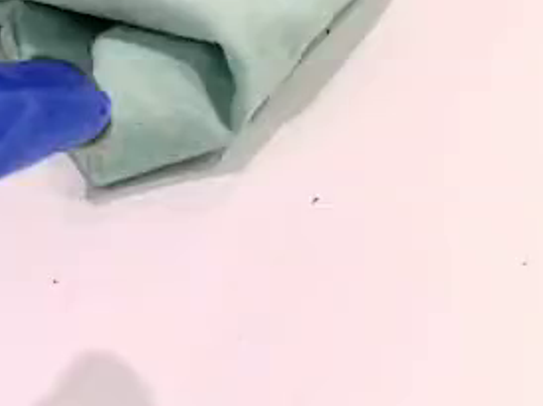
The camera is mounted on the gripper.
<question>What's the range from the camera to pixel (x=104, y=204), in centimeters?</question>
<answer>Approximately 18.1 centimeters.</answer>
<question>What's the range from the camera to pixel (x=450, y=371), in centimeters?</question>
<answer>Approximately 14.4 centimeters.</answer>
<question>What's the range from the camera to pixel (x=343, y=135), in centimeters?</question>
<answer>Approximately 19.5 centimeters.</answer>
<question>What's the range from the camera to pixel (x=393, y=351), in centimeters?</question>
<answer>Approximately 14.7 centimeters.</answer>
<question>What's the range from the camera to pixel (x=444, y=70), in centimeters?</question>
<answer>Approximately 21.5 centimeters.</answer>
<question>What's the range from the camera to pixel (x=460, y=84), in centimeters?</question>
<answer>Approximately 21.0 centimeters.</answer>
